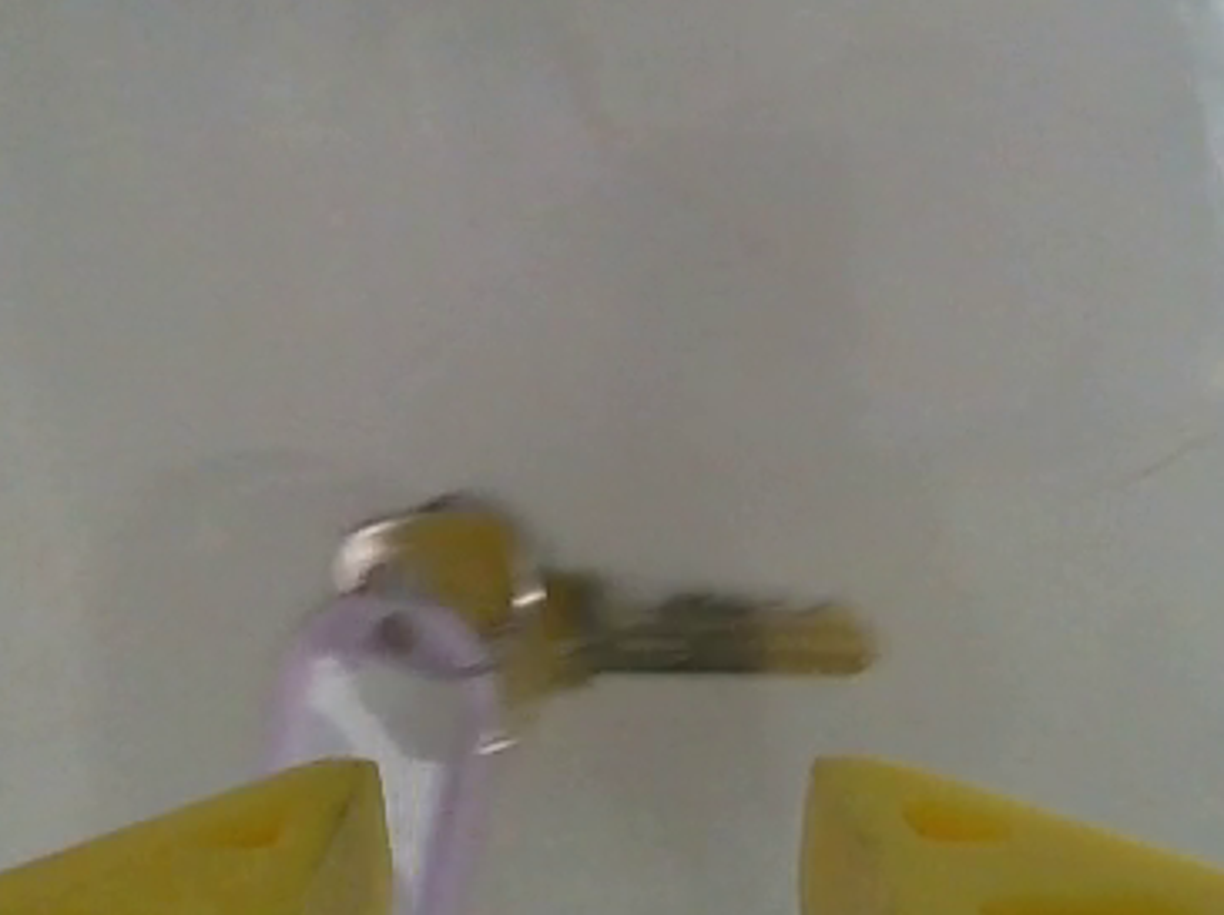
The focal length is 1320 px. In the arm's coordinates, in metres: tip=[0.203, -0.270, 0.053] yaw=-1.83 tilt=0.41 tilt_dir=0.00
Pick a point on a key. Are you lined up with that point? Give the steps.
Key: pixel (575, 615)
Spot straight below the gripper: (638, 667)
Error right in the picture ≈ -0.007 m
Error up in the picture ≈ 0.005 m
Picture right, in the arm's axes = (cos(yaw), sin(yaw)) = (cos(-1.83), sin(-1.83)) = (-0.256, -0.967)
Picture up, in the arm's axes = (-sin(yaw), cos(yaw)) = (0.967, -0.256)
Move = error right * picture right + error up * picture up = -0.007 * (-0.256, -0.967) + 0.005 * (0.967, -0.256) = (0.007, 0.005) m
Goal = tip + move = (0.203, -0.270) + (0.007, 0.005) = (0.210, -0.265) m
Length of the move = sqrt(0.007^2 + 0.005^2) = 0.009 m
Lined up (within 0.02 m)? 0.009 < 0.02, so yes
